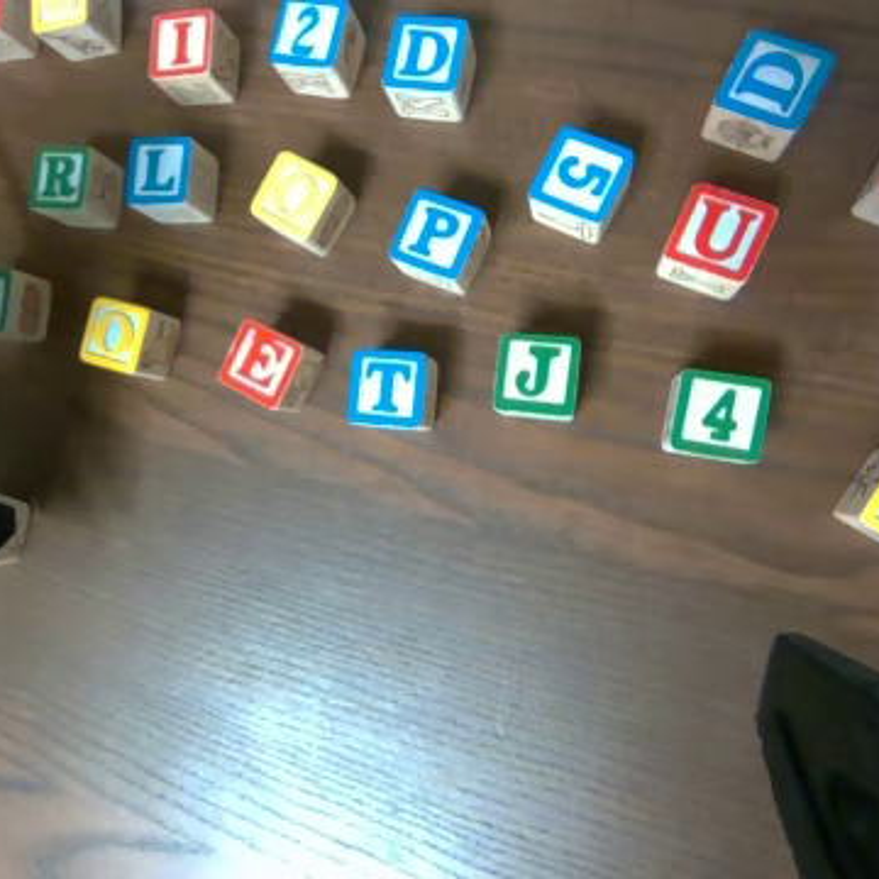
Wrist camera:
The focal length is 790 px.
The red-lettered cube located at (716, 242) lies roughly 25.4 cm from the fingertips.
I need to move sideways to line up with the yellow block located at (299, 191), and the move is 1.5 cm left.
Going by the hand-eye camera, the hand must shift toward the yellow block located at (299, 191) up.
The distance from the camera to the yellow block located at (299, 191) is 32.8 cm.
